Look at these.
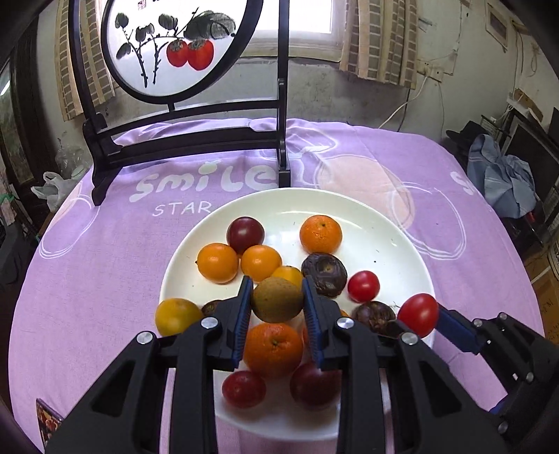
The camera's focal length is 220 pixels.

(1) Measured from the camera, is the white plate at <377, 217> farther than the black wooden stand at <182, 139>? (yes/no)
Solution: no
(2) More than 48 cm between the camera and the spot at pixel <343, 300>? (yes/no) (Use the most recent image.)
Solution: no
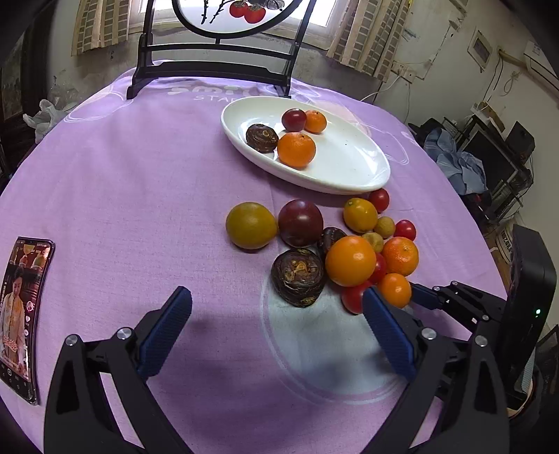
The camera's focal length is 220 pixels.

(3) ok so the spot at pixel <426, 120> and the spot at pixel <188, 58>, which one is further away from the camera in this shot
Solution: the spot at pixel <426, 120>
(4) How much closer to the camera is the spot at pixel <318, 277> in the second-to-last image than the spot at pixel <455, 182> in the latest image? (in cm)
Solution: 59.2 cm
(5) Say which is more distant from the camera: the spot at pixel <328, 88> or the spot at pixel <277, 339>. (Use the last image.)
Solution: the spot at pixel <328, 88>
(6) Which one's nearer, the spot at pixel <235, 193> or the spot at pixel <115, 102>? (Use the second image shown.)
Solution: the spot at pixel <235, 193>
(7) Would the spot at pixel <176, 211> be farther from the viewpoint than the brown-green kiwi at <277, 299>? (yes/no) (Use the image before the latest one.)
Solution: yes
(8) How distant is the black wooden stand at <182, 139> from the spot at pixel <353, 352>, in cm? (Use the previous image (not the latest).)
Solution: 36.7 cm
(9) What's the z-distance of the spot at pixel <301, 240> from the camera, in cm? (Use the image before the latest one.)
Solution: 22.1 cm
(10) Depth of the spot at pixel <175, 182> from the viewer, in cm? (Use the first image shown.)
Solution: 30.9 cm
